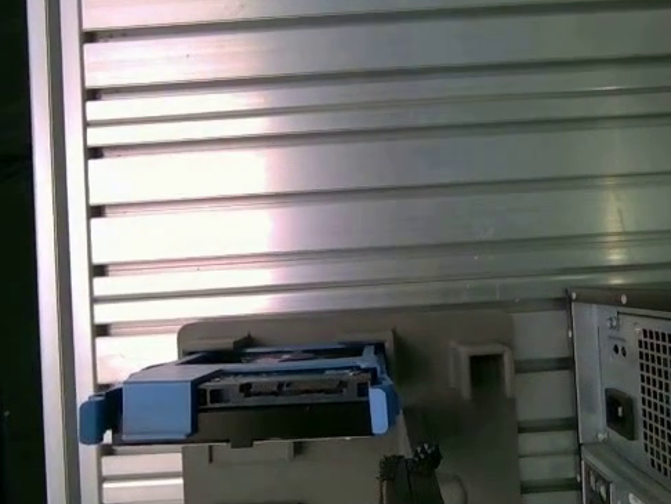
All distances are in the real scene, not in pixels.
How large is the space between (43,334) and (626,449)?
0.373 metres

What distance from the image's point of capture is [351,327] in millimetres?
353

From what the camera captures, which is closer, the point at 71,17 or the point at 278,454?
the point at 278,454

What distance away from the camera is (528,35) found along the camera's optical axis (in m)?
0.360

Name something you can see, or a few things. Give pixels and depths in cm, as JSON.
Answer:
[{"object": "disk", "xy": [258, 405], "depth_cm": 20.8}]

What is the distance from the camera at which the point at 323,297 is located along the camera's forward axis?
0.362 meters

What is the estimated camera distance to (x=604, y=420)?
325 millimetres

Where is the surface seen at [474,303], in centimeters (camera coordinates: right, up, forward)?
(9.2, -3.4, 35.4)

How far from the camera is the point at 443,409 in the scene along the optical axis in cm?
34.6

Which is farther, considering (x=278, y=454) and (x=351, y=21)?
(x=351, y=21)

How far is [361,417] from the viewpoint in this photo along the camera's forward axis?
20.3 centimetres

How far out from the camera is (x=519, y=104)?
35.8cm

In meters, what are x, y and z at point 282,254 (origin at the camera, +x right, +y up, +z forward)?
(-0.035, -0.002, 0.366)

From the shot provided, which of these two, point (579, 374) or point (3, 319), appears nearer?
point (579, 374)

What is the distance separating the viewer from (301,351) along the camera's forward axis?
1.085 feet

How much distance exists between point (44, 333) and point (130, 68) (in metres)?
0.187

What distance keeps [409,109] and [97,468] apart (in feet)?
1.037

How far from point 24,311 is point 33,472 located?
0.348 metres
